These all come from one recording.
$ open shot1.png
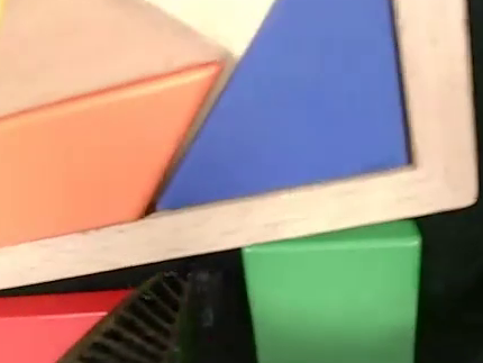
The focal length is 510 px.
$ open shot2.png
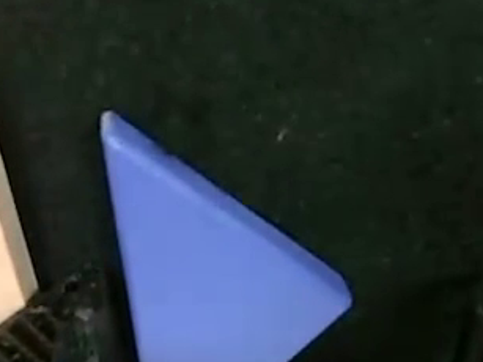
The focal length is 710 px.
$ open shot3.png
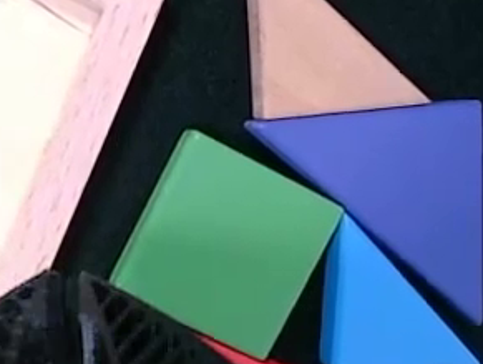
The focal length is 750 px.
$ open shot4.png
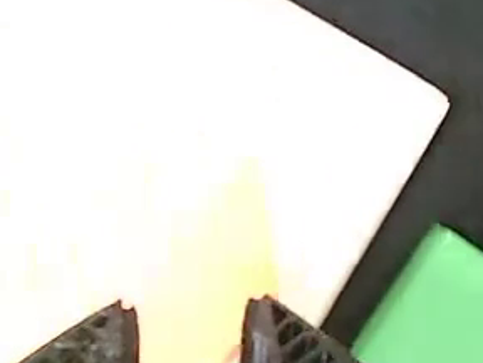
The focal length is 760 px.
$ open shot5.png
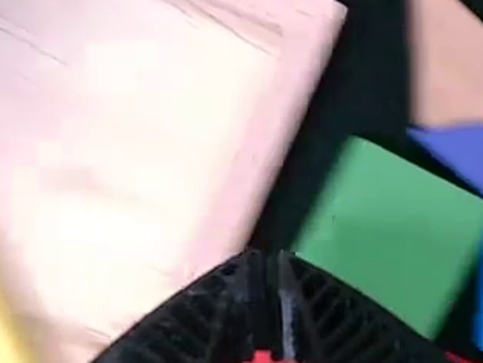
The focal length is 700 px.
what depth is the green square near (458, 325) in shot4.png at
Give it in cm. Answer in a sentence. It's roughly 17.7 cm from the lens.
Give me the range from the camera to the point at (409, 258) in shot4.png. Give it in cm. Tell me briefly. Looks like 18.1 cm.
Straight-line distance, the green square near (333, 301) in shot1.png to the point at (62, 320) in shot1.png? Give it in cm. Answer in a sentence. It comes to 6.3 cm.
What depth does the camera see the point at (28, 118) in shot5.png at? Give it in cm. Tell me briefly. 15.6 cm or so.
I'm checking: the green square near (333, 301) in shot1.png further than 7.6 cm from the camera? Yes
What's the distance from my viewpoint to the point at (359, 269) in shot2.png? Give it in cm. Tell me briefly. Depth: 12.8 cm.
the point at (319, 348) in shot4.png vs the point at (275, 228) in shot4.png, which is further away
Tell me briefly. Looks like the point at (275, 228) in shot4.png.
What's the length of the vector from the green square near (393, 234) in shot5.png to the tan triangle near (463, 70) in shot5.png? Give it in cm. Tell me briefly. Roughly 4.1 cm.
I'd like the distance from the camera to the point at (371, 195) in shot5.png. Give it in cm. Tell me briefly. Looks like 15.4 cm.
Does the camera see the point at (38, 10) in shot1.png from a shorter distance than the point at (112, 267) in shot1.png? Yes
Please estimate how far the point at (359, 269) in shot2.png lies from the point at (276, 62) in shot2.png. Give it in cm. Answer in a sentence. It's about 4.1 cm.
